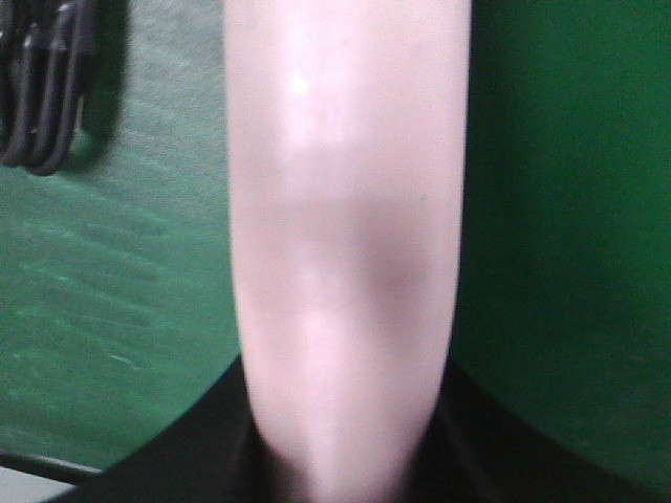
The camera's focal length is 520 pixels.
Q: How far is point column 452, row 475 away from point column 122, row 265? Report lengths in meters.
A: 0.178 meters
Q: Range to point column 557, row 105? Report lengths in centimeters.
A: 19.1 centimeters
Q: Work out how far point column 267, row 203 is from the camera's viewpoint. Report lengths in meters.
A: 0.077 meters
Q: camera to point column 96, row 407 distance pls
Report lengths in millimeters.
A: 227 millimeters
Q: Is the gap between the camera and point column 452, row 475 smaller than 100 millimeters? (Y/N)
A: Y
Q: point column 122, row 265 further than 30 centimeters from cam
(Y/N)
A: N
